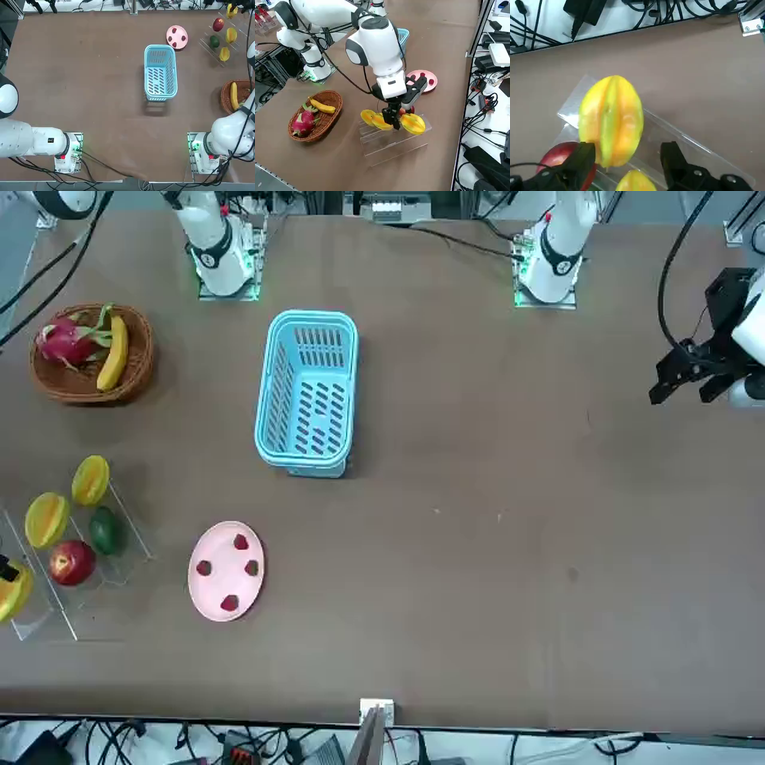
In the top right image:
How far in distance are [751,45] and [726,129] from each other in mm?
223

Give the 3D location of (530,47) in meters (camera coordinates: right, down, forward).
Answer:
(-0.267, -0.123, 0.375)

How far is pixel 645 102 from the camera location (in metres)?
0.370

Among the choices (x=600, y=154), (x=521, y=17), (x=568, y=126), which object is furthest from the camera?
(x=521, y=17)

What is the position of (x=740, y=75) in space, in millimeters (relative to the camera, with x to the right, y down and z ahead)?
(255, -54, 383)

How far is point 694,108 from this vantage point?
0.372 m

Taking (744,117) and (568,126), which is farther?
(744,117)

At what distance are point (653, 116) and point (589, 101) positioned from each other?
22.3 centimetres

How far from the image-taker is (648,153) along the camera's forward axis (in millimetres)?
359

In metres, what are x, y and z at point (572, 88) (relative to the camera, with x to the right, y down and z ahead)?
(-0.158, -0.021, 0.367)

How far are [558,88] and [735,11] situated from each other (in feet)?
1.543

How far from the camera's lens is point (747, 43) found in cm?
39.1

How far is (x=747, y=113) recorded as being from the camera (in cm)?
37.5

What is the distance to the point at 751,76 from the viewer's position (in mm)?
384

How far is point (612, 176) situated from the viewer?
0.351m

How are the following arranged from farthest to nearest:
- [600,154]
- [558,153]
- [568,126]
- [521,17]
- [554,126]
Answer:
[521,17]
[554,126]
[568,126]
[558,153]
[600,154]

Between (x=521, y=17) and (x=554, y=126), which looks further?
(x=521, y=17)

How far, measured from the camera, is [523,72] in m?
0.367

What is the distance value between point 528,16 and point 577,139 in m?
0.345

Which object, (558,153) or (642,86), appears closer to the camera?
(558,153)

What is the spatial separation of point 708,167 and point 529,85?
468mm

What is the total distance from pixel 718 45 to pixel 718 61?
4.1 centimetres

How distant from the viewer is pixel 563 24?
0.386m
